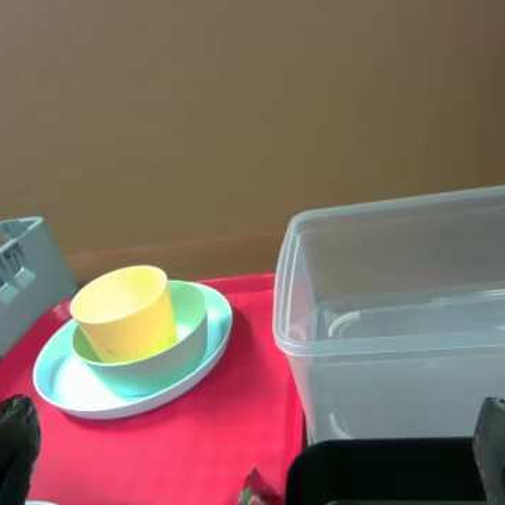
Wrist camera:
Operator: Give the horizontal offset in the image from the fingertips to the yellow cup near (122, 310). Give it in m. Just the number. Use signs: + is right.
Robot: -0.104
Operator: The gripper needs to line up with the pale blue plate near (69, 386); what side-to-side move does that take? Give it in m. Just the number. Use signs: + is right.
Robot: -0.166
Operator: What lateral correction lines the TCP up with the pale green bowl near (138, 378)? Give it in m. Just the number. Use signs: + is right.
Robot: -0.091
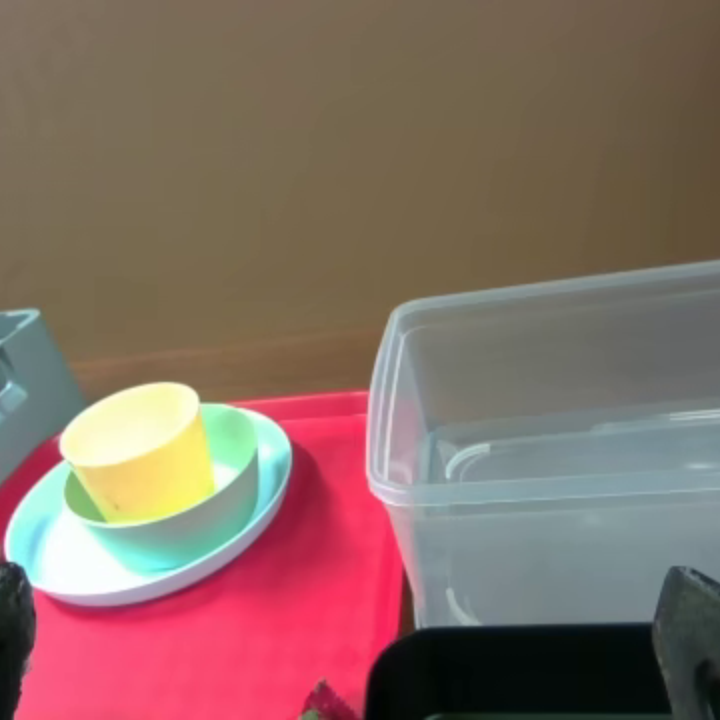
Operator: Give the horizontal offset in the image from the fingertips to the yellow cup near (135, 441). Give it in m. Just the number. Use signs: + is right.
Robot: -0.111
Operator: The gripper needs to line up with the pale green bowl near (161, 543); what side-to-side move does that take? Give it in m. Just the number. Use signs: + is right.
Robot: -0.100
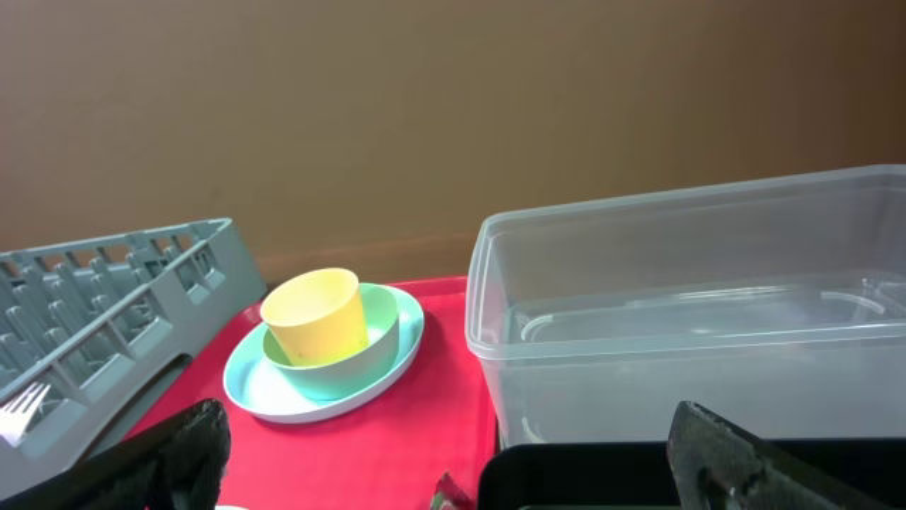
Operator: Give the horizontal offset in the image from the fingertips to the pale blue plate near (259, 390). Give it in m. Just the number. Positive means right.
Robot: -0.166
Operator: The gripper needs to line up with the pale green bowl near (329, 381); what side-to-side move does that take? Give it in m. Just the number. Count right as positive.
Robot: -0.091
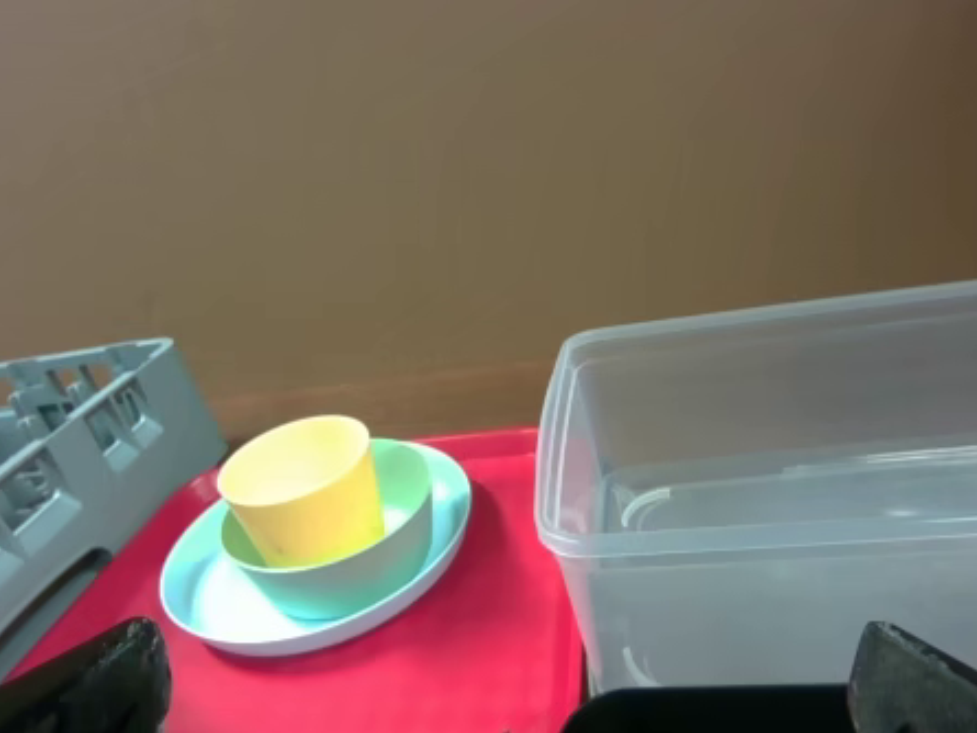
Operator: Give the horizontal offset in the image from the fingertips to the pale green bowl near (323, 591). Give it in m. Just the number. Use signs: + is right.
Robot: -0.091
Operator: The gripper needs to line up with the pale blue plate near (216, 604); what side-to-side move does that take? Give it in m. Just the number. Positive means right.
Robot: -0.166
